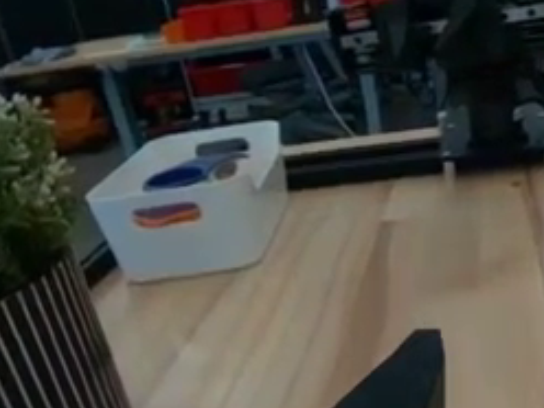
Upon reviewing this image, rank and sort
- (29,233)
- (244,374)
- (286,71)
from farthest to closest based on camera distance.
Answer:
(286,71) > (244,374) > (29,233)

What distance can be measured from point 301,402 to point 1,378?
0.506 ft

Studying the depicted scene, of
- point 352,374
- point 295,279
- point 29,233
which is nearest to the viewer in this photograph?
point 29,233

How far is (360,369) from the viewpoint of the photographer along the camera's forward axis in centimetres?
43.5

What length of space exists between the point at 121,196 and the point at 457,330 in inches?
12.15

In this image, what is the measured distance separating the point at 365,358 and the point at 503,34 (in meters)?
0.270

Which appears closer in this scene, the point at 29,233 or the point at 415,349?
the point at 415,349

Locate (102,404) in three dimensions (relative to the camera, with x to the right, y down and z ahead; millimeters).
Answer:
(-91, 112, 419)

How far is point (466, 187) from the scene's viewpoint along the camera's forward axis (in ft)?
2.269

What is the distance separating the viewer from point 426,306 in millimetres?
488

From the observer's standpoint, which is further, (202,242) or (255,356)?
(202,242)

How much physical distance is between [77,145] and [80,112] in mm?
231

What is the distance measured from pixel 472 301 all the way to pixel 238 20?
2.813 meters

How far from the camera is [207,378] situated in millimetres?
476

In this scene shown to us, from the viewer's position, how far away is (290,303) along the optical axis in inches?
21.51

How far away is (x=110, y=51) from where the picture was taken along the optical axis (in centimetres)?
340.1

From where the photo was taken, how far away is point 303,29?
2993 millimetres

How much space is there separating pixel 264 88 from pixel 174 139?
10.750 feet

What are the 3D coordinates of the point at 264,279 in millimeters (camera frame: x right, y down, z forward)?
(-4, 63, 603)

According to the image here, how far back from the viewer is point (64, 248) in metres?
0.403

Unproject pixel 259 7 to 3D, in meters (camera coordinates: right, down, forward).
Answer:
(-0.032, -0.813, 3.101)

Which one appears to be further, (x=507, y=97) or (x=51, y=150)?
(x=507, y=97)

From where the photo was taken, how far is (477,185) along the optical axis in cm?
69.1
